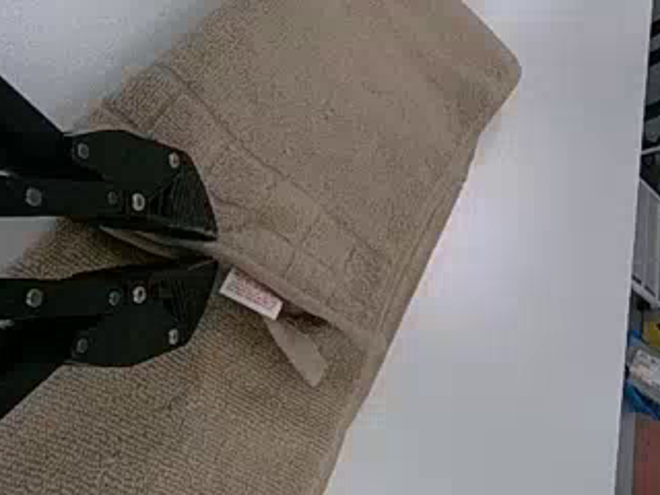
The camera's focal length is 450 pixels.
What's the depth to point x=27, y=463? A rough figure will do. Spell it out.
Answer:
one hundred seventy-nine millimetres
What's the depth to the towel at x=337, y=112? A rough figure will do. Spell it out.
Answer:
two hundred sixty-one millimetres
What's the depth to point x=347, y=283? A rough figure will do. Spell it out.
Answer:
two hundred forty-four millimetres
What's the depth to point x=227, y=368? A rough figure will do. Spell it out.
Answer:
two hundred fifteen millimetres
